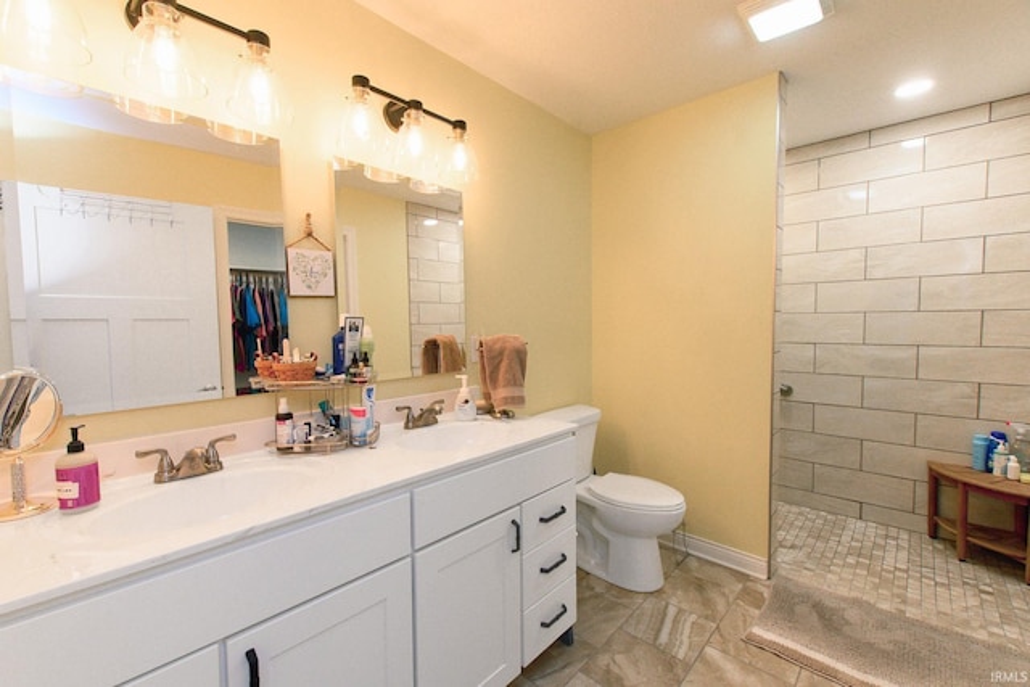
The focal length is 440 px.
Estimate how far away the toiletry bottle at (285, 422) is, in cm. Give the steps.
Edge pixels: (284, 397), (284, 448)
Physical size ≈ 15.6 cm
Size in the image = 448 - 397 = 51 px
Distance from the camera = focal length × physical size / size in the image = 440 × 15.6 / 51 = 134.6 cm
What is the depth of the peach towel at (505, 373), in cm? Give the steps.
Edge pixels: (501, 334), (506, 411)
Physical size ≈ 33.4 cm
Size in the image = √((506 - 501)² + (411 - 334)²) = 77 px
Distance from the camera = focal length × physical size / size in the image = 440 × 33.4 / 77 = 190.9 cm
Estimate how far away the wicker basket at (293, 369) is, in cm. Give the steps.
Edge pixels: (271, 372), (316, 370)
Physical size ≈ 13.7 cm
Size in the image = √((316 - 271)² + (372 - 370)²) = 45 px
Distance from the camera = focal length × physical size / size in the image = 440 × 13.7 / 45 = 134.0 cm
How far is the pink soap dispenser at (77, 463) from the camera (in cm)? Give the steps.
Edge pixels: (73, 425), (81, 510)
Physical size ≈ 18.8 cm
Size in the image = √((81 - 73)² + (510 - 425)²) = 85 px
Distance from the camera = focal length × physical size / size in the image = 440 × 18.8 / 85 = 97.3 cm
